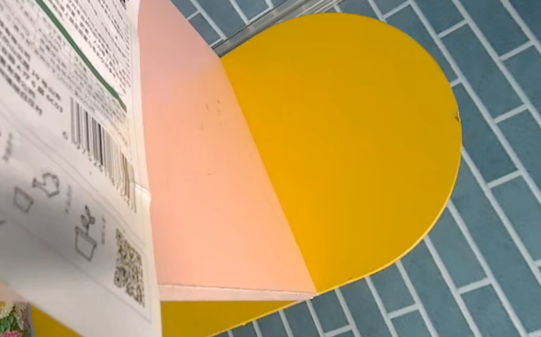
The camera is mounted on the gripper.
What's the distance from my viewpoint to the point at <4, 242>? Approx. 7.5 centimeters
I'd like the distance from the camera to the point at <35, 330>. Approx. 41.8 centimeters
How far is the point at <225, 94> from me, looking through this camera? Approx. 36.3 centimeters
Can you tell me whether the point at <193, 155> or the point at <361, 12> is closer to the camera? The point at <193, 155>
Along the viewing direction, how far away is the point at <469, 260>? Approx. 64.1 centimeters
